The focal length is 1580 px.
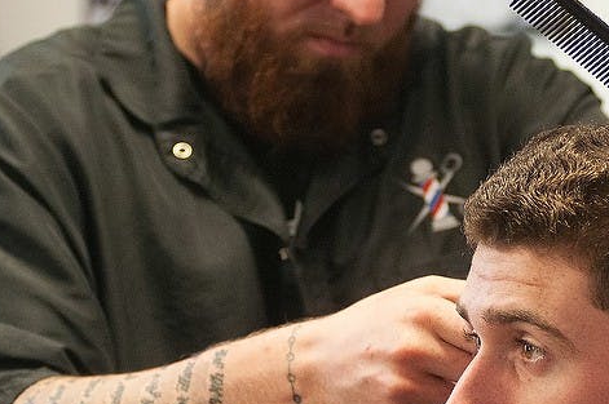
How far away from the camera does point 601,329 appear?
1.37 meters

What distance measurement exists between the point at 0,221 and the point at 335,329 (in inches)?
17.3

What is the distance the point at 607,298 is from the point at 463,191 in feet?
1.87

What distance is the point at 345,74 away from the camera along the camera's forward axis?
186cm

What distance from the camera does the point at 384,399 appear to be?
1421mm

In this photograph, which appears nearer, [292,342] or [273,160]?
[292,342]

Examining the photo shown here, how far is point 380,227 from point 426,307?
0.47 m

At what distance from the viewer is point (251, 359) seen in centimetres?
152

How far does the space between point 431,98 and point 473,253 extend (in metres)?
0.52

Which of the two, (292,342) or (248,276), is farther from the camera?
(248,276)

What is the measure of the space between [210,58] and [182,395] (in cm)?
52

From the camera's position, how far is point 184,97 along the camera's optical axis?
1.92 meters

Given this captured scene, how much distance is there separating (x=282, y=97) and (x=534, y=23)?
0.38m

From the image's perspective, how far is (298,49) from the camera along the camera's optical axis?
187 cm

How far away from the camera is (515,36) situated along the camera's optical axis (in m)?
2.09

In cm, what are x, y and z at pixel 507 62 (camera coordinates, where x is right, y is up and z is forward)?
(26, 18, 202)

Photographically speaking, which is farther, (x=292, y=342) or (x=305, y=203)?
(x=305, y=203)

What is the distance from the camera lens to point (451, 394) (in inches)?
55.1

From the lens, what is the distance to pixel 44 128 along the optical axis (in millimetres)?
1815

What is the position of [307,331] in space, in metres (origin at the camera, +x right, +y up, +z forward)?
(0.00, -0.12, 1.50)

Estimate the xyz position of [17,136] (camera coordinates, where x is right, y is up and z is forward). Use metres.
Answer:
(-0.32, 0.07, 1.78)
